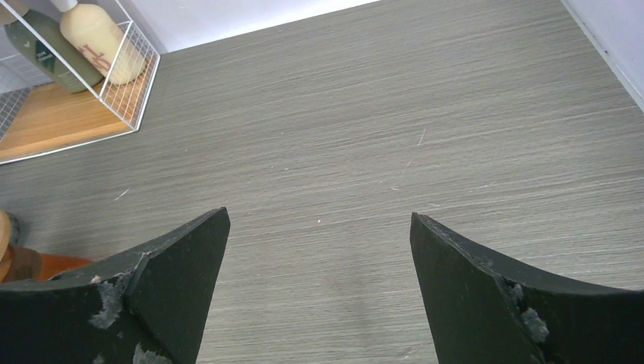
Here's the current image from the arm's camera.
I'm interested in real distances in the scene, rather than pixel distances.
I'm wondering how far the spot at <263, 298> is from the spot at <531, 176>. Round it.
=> About 13 inches, straight-line.
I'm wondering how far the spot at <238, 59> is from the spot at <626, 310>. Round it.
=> About 25 inches, straight-line.
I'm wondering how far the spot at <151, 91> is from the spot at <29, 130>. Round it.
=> About 9 inches, straight-line.
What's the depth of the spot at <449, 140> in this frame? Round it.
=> Its depth is about 16 inches.
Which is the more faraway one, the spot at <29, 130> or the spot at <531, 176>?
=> The spot at <29, 130>, it's more distant.
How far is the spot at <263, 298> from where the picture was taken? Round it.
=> About 14 inches.
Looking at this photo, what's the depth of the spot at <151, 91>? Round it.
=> Estimated at 24 inches.
